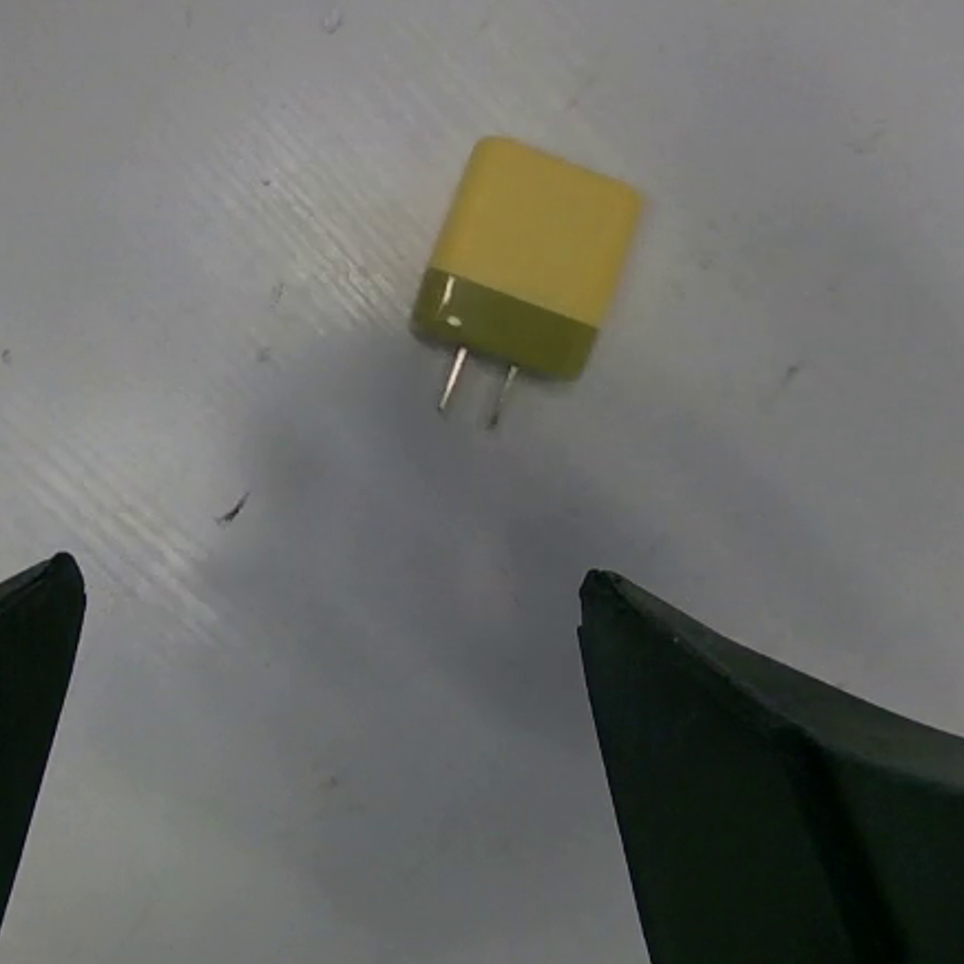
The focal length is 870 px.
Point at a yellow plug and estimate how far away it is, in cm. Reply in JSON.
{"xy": [529, 279], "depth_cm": 19.1}
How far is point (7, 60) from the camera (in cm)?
21.1
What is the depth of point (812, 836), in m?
0.072
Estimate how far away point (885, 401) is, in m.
0.222
